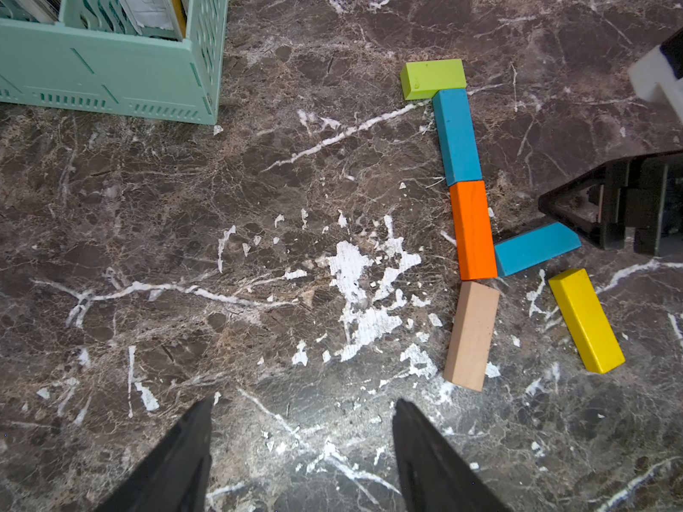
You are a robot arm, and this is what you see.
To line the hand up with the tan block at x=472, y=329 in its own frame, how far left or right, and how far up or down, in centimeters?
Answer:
15.7 cm to the right, 8.8 cm down
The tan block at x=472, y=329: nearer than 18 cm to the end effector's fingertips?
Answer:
No
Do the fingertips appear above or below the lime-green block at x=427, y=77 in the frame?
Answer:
Below
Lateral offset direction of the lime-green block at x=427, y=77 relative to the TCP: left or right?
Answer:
Right
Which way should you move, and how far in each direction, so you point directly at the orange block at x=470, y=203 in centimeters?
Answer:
16.2 cm to the right, 0.5 cm up
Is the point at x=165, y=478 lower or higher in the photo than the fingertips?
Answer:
Lower
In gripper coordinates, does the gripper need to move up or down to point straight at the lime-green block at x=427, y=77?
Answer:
Up
